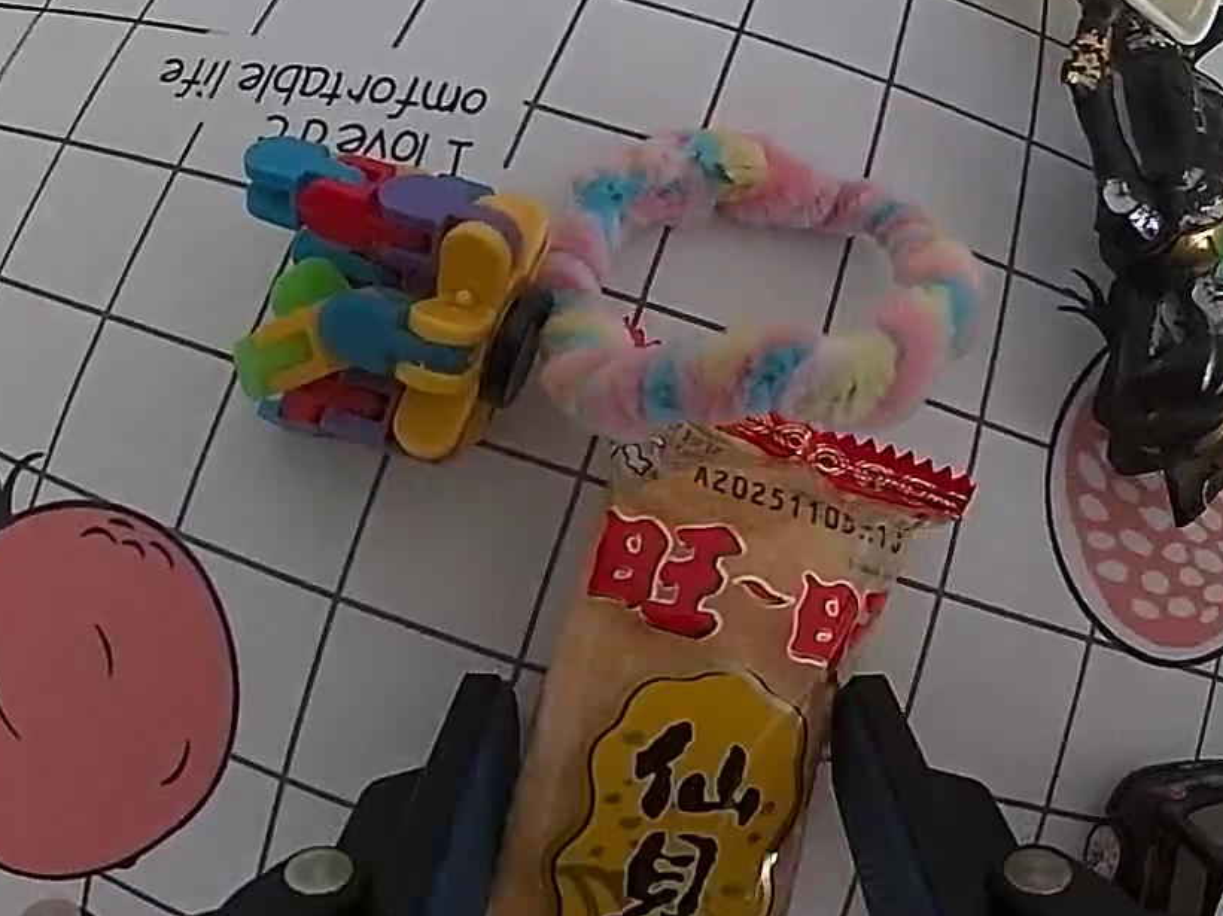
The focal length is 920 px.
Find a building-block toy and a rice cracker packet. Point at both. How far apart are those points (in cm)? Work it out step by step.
Building-block toy: pixel (401, 320), depth ~ 11.6 cm
Rice cracker packet: pixel (748, 548), depth ~ 11.3 cm
Difference across the image ~ 5.3 cm
Depth difference = 11.6 - 11.3 = 0.3 cm
Total distance = sqrt(difference across the image**2 + depth difference**2) = sqrt(5.3**2 + 0.3**2) = 5.3 cm
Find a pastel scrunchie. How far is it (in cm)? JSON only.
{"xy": [848, 380], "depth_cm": 12.4}
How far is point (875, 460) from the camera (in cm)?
11.8
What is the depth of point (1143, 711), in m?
0.137
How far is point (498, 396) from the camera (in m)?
0.129
